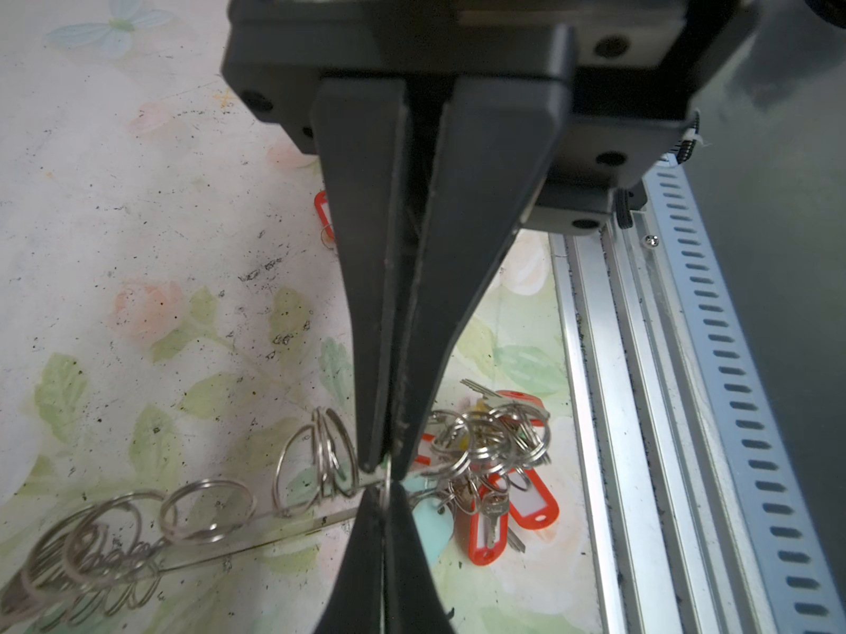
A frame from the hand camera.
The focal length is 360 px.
- Is the brushed aluminium rail near [620, 439] within a radius of 10 cm around the gripper fingertips?
a: Yes
b: No
- b
- The keys near [492, 513], relative to the gripper: left side or right side?
a: left
b: right
- b
- What depth would a depth sensor at the camera report for the keys near [492, 513]?
a: 33.3 cm
b: 10.8 cm
c: 19.0 cm
- c
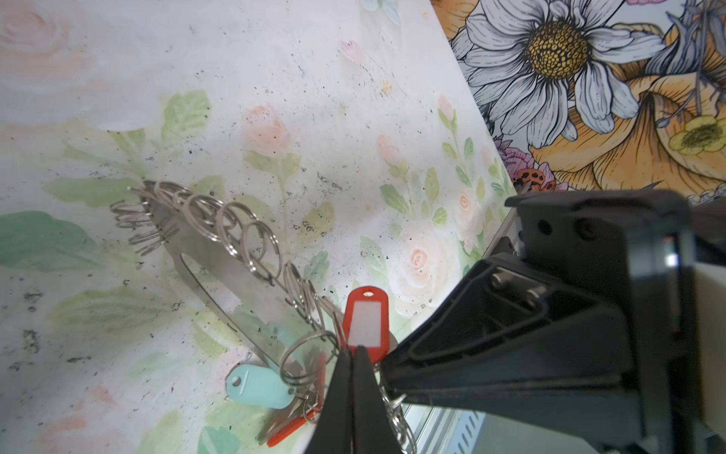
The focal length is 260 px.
- What depth would a depth sensor at the camera report for the red tag near [367, 314]?
a: 25.2 cm
b: 12.3 cm
- b
